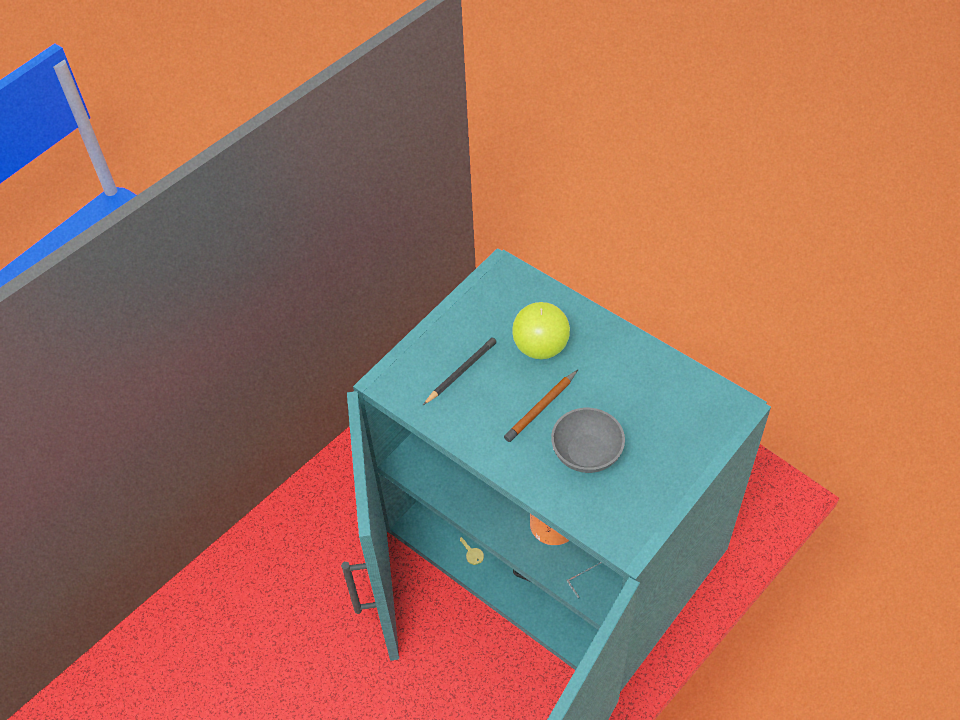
- Distance from camera: which is greater, the spot at (436,386) or the key located at (473,554)?
A) the spot at (436,386) B) the key located at (473,554)
- B)
- camera to the marker located at (539,407) distance pls
A) 5 ft B) 3 ft
- A)
- What depth would a depth sensor at the camera report for the bowl located at (587,439)?
A) 3 ft B) 5 ft C) 9 ft
- B)
- depth from camera for the pencil located at (461,369)
A) 5 ft B) 3 ft
- A)
- Does the spot at (491,439) appear deeper in the image than the spot at (425,305)?
A) No B) Yes
- A)
- What's the camera depth reading for the spot at (821,650)?
A) 8 ft B) 5 ft
- A)
- Which one is closer to the lens, the spot at (692,274) or the spot at (214,389), in this image?
A) the spot at (692,274) B) the spot at (214,389)
- B)
